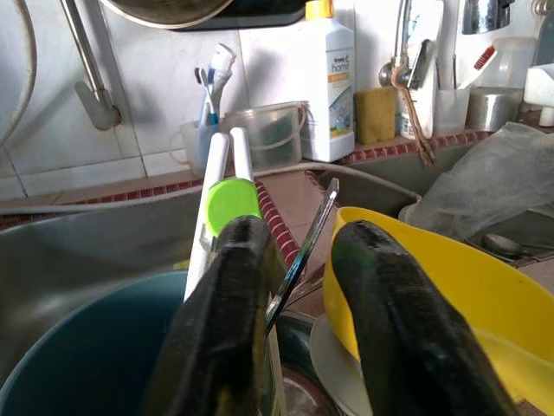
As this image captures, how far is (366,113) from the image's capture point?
59.2cm

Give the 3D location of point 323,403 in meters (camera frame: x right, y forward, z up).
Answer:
(0.023, 0.178, -0.102)

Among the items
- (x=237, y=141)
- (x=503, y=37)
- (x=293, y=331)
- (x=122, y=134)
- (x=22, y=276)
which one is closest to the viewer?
(x=237, y=141)

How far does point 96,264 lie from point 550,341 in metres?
0.547

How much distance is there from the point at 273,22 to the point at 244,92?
112 millimetres

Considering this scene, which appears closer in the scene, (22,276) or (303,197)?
(303,197)

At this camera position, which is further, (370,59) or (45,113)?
(370,59)

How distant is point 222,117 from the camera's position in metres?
0.572

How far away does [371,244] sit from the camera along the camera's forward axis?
0.277 feet

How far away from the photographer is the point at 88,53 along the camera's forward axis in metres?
0.470

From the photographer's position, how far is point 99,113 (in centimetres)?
46.5

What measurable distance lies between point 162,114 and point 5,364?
39.6cm

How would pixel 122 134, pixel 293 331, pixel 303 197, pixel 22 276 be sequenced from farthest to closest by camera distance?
1. pixel 122 134
2. pixel 22 276
3. pixel 303 197
4. pixel 293 331

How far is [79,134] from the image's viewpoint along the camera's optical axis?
1.744 feet

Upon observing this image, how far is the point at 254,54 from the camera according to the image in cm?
54.8

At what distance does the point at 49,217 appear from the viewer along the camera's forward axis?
487mm

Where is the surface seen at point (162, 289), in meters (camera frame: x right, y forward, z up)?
(-0.053, 0.156, -0.038)

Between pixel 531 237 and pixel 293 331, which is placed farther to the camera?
pixel 531 237

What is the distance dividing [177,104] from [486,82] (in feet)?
1.764

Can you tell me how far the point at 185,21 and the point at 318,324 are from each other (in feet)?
1.484

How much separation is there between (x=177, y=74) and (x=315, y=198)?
29.7cm

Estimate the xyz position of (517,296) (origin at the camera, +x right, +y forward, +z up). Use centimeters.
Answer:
(12.4, 18.0, -4.7)

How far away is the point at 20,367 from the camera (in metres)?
0.116
